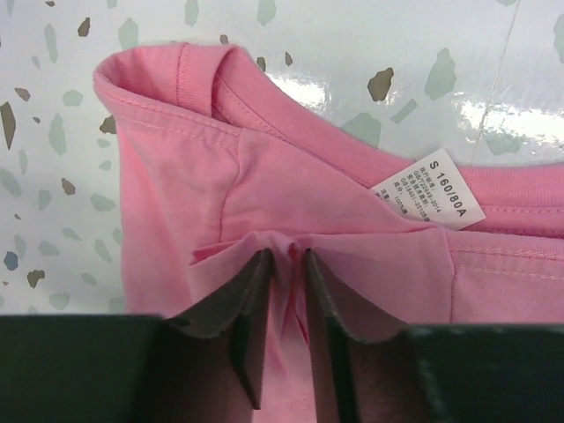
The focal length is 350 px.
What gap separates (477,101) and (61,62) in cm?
19.7

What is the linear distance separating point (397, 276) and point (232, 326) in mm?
82

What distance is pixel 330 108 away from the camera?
0.460 feet

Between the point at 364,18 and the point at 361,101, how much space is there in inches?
1.17

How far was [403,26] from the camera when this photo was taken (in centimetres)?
12.5

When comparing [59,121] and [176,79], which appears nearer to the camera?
[176,79]

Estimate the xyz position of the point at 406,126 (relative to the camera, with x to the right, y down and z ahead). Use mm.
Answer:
(45, -35, 133)

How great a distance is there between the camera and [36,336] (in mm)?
33

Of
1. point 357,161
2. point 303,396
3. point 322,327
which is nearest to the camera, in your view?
point 322,327

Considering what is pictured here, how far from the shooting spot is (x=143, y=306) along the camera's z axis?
19.0 centimetres

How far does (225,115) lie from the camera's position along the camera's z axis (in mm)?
150

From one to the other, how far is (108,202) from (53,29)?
0.091m

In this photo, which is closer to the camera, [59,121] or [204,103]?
[204,103]

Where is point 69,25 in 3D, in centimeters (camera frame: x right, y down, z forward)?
(-10.9, -9.5, 17.0)

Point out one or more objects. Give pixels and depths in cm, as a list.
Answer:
- pink t-shirt (308, 176): 14.1 cm

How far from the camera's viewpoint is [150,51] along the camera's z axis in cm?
14.7

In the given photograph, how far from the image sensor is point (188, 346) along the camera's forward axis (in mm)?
43

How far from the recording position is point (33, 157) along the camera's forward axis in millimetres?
200
